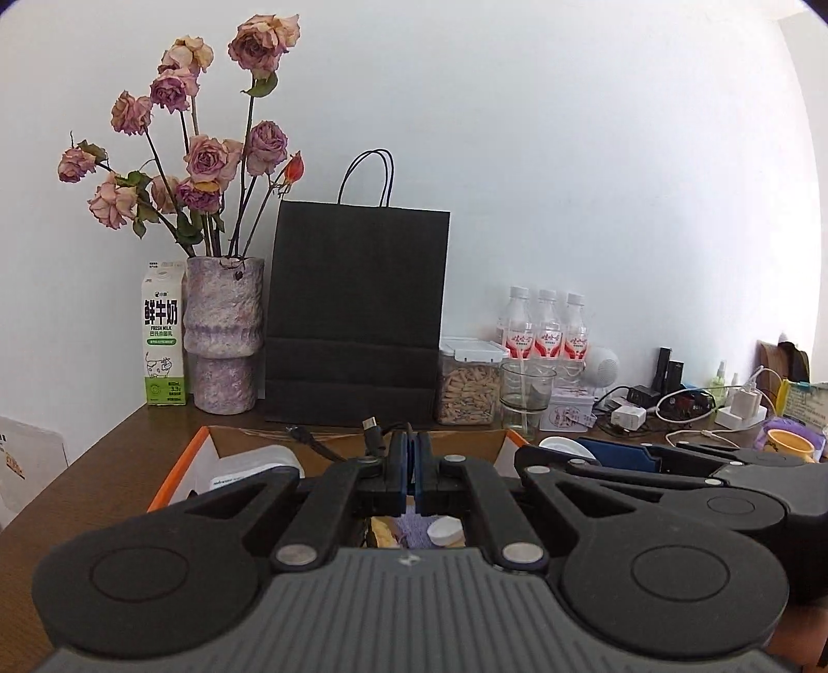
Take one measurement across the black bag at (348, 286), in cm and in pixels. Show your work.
True size ≈ 24.5 cm
Opposite edges: (271, 281), (442, 294)
Size in the image = √((442 - 271)² + (294 - 281)²) = 171 px
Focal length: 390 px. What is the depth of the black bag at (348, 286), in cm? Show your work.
Distance = focal length · true size / size in the image = 390 · 24.5 / 171 = 55.9 cm
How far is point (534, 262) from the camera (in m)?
0.679
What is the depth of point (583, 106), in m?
0.633
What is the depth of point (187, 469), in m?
0.264
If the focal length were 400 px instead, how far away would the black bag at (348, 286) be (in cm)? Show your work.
Distance = focal length · true size / size in the image = 400 · 24.5 / 171 = 57.3 cm
